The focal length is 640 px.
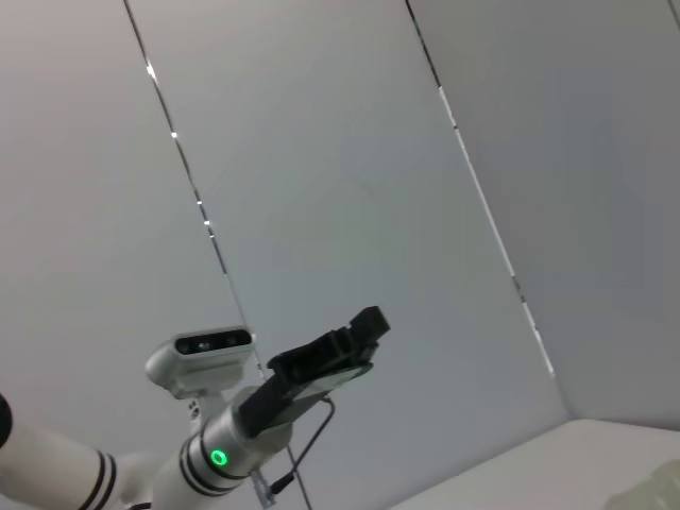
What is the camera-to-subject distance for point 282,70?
0.941 meters

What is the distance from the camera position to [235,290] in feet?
2.928

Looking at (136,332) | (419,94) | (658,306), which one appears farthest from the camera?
(419,94)

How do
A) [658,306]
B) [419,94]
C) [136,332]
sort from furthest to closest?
[419,94] → [136,332] → [658,306]

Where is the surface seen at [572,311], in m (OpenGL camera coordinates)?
(0.309, -0.076, -0.889)

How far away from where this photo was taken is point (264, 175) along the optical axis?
91.7 centimetres

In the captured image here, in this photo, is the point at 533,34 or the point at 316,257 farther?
the point at 316,257

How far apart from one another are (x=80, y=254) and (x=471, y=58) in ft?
1.937

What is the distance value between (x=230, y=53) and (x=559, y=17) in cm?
45.5

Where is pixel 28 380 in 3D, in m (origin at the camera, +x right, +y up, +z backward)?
(-0.404, -0.158, -0.824)

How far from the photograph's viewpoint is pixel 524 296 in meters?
0.976

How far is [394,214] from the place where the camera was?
3.118ft

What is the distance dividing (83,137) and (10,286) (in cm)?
21.7

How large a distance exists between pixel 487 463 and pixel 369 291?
0.965ft

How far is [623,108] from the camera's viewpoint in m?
0.682

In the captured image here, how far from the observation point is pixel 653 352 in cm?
77.5

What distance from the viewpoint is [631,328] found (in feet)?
2.607

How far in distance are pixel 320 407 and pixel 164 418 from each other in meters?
0.209

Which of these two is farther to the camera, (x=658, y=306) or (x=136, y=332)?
(x=136, y=332)

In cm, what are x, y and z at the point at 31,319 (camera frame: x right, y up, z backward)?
(-40.5, -8.0, -83.3)

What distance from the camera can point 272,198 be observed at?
36.07 inches

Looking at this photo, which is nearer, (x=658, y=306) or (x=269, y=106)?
(x=658, y=306)

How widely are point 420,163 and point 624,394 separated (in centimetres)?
42.5
